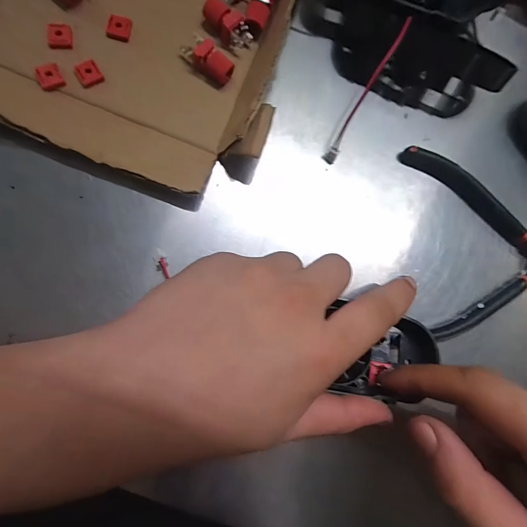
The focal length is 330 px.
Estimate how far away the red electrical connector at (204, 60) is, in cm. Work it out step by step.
Edges: (184, 47), (225, 85)
True span ≈ 3.5 cm
Span in pixels = √((225 - 184)² + (85 - 47)²) = 56 px
Distance from the camera = focal length · true span / span in pixels = 330 · 3.5 / 56 = 20.6 cm
